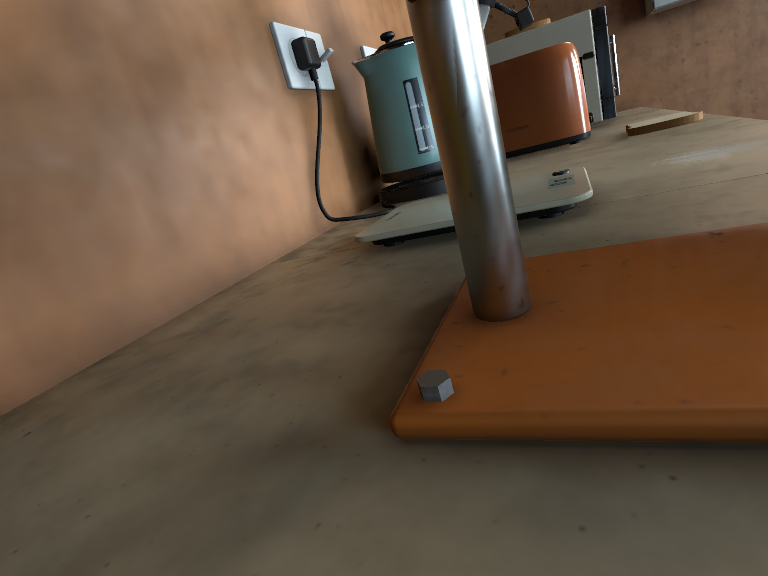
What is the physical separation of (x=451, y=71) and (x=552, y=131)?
842 mm

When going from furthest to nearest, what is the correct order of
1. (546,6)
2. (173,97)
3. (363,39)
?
(546,6), (363,39), (173,97)

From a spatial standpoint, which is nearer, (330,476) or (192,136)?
(330,476)

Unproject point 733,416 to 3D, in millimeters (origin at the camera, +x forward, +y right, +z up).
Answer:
(112, 86, -32)

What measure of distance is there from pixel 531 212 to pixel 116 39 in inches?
15.11

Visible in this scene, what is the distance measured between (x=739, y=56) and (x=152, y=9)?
1.669 meters

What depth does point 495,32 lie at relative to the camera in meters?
1.574

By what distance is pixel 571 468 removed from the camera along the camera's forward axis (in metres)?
0.122

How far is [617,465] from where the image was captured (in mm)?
119

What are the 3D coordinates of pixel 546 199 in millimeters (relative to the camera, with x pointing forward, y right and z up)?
(376, 135, 73)

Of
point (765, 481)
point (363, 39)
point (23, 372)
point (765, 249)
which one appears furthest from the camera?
point (363, 39)

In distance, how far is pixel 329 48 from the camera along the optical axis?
26.93 inches

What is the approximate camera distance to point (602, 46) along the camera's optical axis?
1090mm

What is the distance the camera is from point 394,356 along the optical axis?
0.702ft

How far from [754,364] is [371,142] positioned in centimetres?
80.7

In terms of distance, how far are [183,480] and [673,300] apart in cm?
19.4

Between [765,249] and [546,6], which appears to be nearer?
[765,249]

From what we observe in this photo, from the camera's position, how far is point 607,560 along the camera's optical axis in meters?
0.096

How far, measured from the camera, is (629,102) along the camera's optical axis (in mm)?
1516

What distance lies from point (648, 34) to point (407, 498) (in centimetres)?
177.1

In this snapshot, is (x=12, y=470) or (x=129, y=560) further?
(x=12, y=470)

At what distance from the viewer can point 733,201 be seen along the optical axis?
30.1cm

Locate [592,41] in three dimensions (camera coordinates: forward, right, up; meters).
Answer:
(1.093, 0.502, 0.593)
